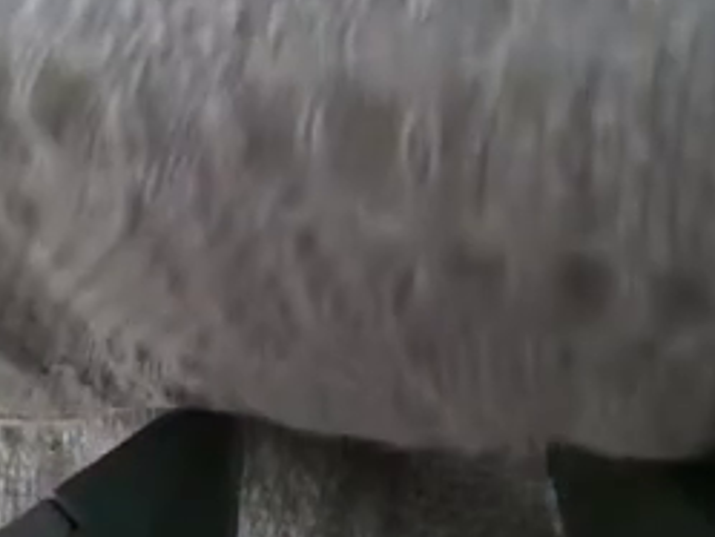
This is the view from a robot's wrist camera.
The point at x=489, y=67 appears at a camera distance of 0.065 meters.
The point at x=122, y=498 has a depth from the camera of 0.072 meters.
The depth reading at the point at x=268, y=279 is 0.076 meters.
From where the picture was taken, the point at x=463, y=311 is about 0.074 meters away.
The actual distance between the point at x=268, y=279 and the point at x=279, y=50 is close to 0.019 meters.
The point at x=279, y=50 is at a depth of 0.067 meters.
